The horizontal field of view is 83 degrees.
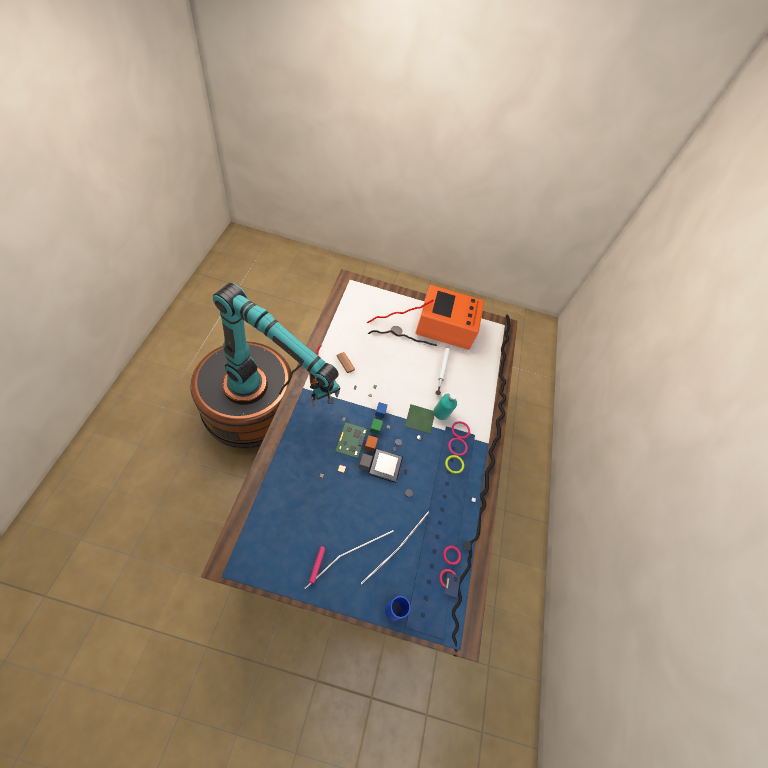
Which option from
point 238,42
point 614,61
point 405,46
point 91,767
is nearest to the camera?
point 91,767

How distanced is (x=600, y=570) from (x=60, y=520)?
296.0 centimetres

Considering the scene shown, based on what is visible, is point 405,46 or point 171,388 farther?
point 171,388

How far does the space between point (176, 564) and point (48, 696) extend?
29.48 inches

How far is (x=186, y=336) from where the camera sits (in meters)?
3.260

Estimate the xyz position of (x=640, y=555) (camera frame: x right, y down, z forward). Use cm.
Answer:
(113.1, 75.6, 191.6)

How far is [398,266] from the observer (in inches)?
153.72

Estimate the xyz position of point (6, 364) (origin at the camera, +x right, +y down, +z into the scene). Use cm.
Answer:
(-184.7, -9.5, 212.6)

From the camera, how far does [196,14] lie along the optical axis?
8.782 feet

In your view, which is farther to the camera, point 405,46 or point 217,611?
point 405,46

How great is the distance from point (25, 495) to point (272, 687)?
176.7 centimetres

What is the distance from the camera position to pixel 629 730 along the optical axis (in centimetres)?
168.5

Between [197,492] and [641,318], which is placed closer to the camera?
[641,318]

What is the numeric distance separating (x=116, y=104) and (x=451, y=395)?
235.2 centimetres

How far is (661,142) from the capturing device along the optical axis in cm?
260.7

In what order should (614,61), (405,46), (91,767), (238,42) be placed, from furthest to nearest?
(238,42)
(405,46)
(614,61)
(91,767)

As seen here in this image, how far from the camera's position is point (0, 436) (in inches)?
87.13

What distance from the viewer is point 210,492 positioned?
8.834 feet

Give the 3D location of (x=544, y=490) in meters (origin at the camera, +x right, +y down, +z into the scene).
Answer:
(1.114, 0.739, 3.017)

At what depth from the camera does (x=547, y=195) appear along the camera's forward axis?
9.979 feet

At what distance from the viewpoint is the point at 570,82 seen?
248.0cm

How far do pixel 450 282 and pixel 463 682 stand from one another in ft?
9.746

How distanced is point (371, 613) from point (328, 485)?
571mm
